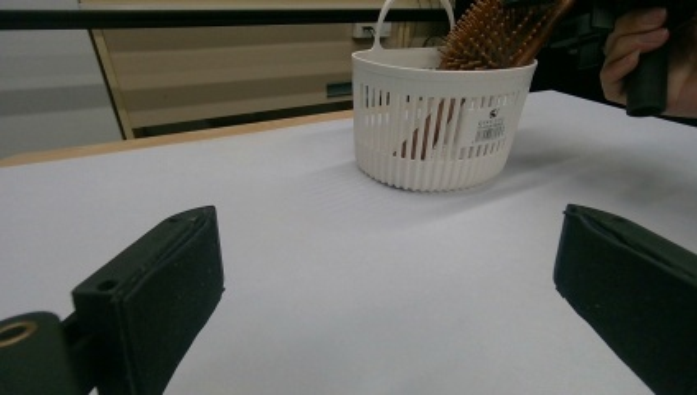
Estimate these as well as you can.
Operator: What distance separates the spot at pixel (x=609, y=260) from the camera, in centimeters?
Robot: 7.4cm
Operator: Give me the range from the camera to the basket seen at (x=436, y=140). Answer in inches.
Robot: 11.0in
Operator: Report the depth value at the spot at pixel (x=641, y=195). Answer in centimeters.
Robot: 31.1cm
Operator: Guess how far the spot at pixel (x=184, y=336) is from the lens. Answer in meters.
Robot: 0.073m
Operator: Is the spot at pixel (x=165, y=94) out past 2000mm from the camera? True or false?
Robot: false
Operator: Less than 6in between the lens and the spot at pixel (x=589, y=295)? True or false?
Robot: true
